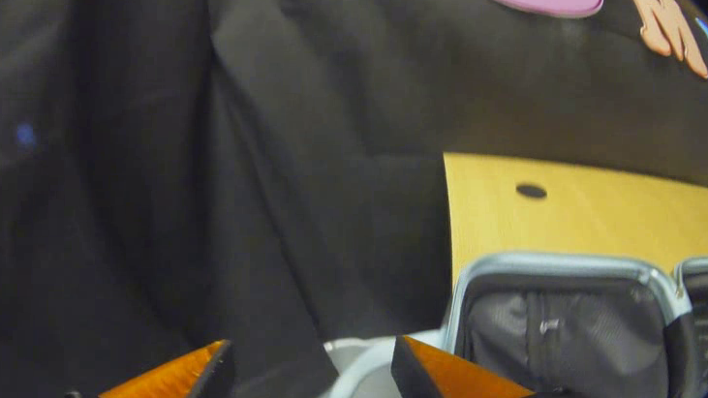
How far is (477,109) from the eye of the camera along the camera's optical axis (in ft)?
1.52

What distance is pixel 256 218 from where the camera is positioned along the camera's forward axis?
1.872 feet

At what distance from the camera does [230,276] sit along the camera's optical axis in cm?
54.6

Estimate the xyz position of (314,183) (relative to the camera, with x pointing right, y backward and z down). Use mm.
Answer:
(-74, -581, -34)

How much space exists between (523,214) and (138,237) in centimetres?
59.3

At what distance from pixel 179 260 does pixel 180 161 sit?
20.6 cm

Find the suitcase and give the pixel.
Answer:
[564,330]

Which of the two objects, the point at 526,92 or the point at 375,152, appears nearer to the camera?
the point at 526,92

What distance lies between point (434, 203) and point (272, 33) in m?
0.45

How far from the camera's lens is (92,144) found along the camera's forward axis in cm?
33.7

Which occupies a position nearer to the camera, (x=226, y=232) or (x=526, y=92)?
(x=526, y=92)

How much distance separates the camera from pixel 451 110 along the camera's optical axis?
1.566ft

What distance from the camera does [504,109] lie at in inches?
17.70

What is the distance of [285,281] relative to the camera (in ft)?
2.04

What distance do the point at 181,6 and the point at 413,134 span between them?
0.49 metres

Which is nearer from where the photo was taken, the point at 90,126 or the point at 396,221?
the point at 90,126

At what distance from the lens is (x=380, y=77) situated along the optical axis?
0.47 metres

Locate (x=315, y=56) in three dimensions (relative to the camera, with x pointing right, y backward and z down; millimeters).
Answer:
(-55, -456, -266)
